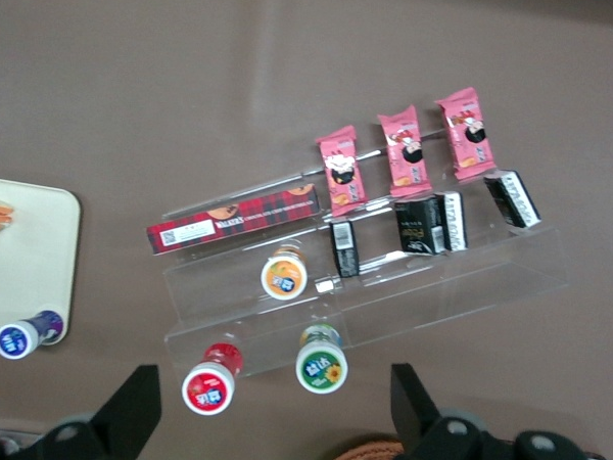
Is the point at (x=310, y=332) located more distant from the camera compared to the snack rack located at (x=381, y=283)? No.
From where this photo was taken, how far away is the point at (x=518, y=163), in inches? 24.7
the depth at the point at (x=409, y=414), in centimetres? 11.1
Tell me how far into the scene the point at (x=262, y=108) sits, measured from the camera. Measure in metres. 0.628
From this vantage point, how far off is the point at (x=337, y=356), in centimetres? 42.1
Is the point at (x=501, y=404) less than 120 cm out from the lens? Yes.
